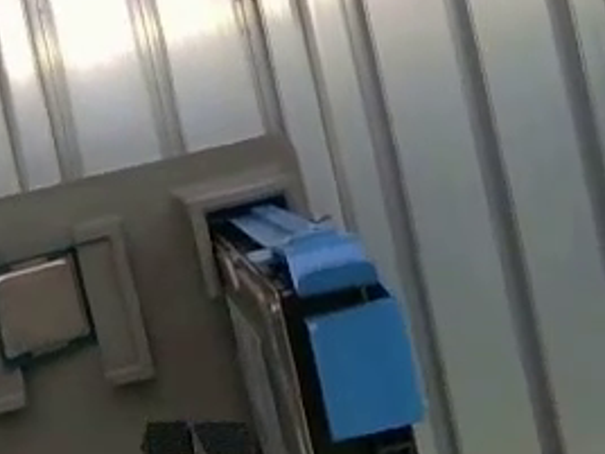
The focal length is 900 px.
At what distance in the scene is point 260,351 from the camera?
238 millimetres

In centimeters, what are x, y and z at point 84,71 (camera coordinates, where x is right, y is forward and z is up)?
(-8.3, 33.2, 5.9)

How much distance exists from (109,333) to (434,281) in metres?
0.128

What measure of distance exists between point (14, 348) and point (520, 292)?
0.645 ft

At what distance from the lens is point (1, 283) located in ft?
1.029

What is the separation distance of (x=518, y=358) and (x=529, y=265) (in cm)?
3.6

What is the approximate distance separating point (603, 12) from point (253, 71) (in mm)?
141

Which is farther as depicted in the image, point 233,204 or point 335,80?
point 335,80

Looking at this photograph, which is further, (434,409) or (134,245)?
(434,409)

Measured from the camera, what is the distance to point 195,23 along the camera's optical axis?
1.115ft

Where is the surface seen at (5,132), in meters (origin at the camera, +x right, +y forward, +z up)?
(-0.113, 0.329, 0.035)

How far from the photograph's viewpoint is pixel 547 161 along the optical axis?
37.3 centimetres

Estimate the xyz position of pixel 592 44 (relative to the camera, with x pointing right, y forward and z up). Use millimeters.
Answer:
(113, 372, 73)

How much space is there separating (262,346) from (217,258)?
8.5cm

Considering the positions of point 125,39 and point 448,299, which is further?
point 448,299

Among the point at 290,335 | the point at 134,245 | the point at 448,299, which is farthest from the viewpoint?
the point at 448,299

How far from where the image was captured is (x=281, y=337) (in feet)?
0.662

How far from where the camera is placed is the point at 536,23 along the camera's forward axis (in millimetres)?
367

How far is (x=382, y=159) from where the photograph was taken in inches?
14.25

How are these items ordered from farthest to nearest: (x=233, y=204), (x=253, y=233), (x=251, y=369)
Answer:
(x=233, y=204), (x=251, y=369), (x=253, y=233)

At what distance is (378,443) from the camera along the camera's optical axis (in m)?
0.202

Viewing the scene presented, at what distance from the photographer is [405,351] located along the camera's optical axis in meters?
0.198

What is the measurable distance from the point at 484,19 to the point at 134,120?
0.469 feet
